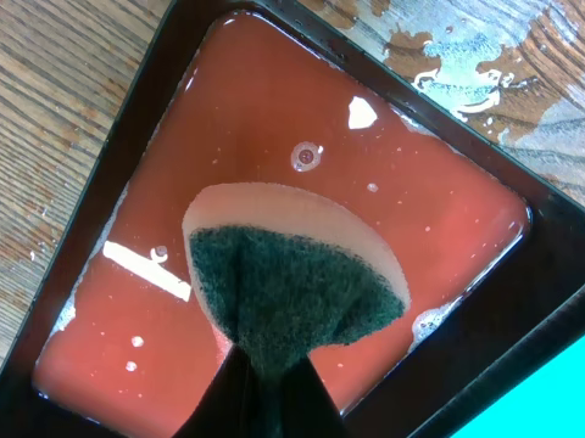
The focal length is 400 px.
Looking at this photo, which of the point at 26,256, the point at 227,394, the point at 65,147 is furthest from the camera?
the point at 26,256

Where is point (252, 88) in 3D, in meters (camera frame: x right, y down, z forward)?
(-0.018, -0.058, 0.173)

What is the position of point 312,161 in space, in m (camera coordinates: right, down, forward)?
(0.009, -0.027, 0.186)

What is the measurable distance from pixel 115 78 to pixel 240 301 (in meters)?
0.140

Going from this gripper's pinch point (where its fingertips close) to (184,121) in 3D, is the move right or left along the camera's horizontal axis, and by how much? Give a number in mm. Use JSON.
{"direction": "left", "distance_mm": 42}

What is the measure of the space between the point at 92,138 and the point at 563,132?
0.712ft

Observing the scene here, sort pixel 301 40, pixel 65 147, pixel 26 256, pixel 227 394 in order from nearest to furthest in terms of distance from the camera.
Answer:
pixel 227 394, pixel 301 40, pixel 65 147, pixel 26 256

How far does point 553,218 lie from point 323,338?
0.142 m

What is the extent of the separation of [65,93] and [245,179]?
9.3 cm

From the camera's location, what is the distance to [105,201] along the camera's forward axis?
19.3 centimetres

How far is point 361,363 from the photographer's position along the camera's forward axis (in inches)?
8.90

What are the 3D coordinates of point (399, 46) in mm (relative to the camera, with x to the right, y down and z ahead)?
(45, -73, 170)

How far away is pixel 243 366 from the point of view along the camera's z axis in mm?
77

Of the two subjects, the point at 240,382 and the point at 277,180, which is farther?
the point at 277,180

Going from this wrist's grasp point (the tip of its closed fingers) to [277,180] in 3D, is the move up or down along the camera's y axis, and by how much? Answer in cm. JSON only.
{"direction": "up", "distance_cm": 5.2}

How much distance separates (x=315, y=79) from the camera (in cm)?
17.2

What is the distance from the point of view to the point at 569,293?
0.539 ft

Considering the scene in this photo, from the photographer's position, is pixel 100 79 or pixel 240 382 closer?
pixel 240 382

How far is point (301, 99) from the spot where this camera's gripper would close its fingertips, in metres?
0.118

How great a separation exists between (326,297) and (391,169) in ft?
0.375

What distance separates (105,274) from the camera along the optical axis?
0.209 m

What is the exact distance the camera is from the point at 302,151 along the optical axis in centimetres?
18.4

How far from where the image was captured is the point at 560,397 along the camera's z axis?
9.21 inches

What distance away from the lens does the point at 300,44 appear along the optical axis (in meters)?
0.166

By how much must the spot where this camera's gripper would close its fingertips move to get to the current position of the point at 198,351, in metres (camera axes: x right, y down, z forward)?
(-0.048, 0.044, 0.133)

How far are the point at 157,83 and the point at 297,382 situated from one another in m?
0.145

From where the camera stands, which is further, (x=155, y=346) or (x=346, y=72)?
(x=155, y=346)
